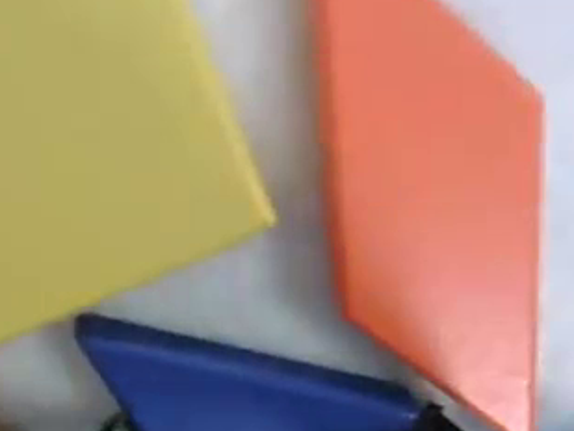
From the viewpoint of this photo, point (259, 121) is 4 inches away.
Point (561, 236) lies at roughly 4 inches from the camera.
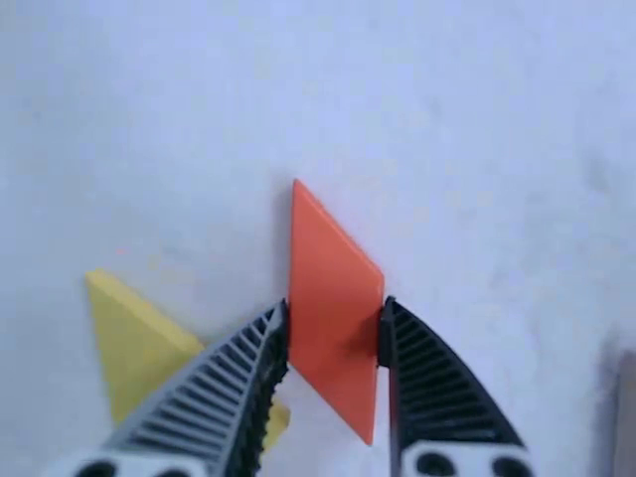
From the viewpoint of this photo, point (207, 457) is 3 inches away.
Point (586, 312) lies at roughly 5 inches from the camera.
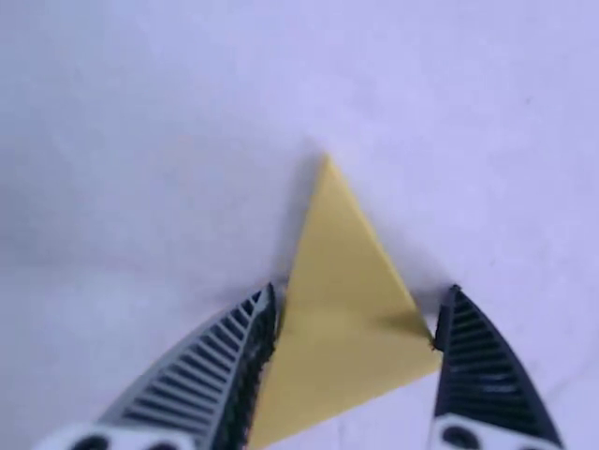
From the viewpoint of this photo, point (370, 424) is 5 inches away.
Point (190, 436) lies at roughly 3 inches from the camera.
